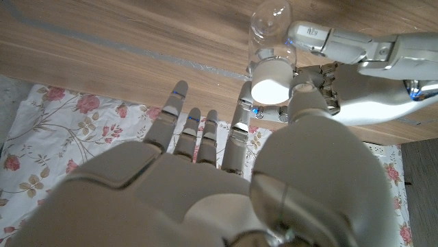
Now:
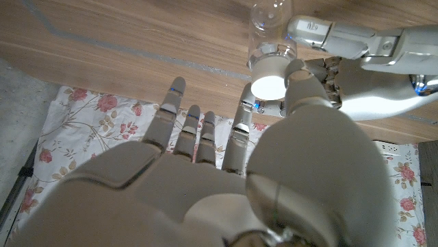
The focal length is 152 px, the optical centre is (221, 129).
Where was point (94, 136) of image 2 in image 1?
[71, 140]
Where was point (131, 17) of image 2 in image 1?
[112, 5]
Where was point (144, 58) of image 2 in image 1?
[129, 53]
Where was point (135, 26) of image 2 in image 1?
[117, 15]
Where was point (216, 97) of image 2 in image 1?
[207, 98]
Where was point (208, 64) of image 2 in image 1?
[199, 62]
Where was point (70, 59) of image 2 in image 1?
[42, 53]
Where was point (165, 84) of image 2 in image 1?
[153, 83]
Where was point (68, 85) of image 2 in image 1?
[42, 83]
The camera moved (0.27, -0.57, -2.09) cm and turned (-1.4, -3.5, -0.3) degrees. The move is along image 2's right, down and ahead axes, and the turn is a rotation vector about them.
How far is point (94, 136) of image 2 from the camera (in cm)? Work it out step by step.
Match in image 1: (71, 140)
Lens distortion: small
Without the rotation = (71, 140) rotated by (1.4, 3.5, 0.3) degrees = (88, 135)
Disparity in x = 88 − 94 = -6 px, too small to triangulate
Depth by eye ≈ 49.2 cm
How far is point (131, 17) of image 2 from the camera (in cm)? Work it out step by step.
Match in image 1: (112, 5)
Lens distortion: small, but non-square pixels can throw off triangulation
Depth by eye ≈ 25.2 cm
